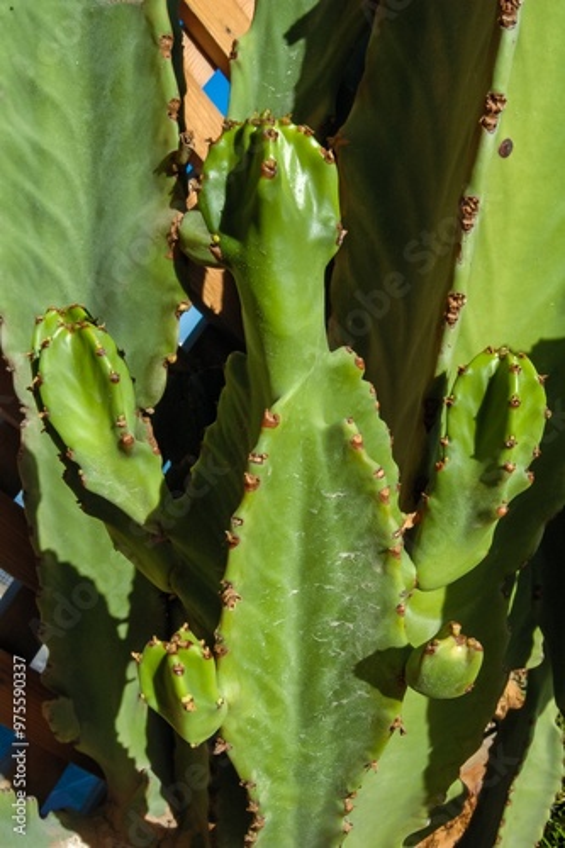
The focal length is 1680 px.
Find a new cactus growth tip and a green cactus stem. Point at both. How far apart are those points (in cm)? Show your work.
New cactus growth tip: pixel (95, 411), depth ≈ 77.5 cm
Green cactus stem: pixel (479, 463), depth ≈ 73.6 cm
Difference across the image ≈ 17.4 cm
Depth difference = 77.5 − 73.6 = 3.9 cm
Distance = √(difference across the image² + depth difference²) = √(17.4² + 3.9²) = 17.8 cm
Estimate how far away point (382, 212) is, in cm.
85.5
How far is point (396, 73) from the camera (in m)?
0.839
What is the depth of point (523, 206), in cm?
80.3
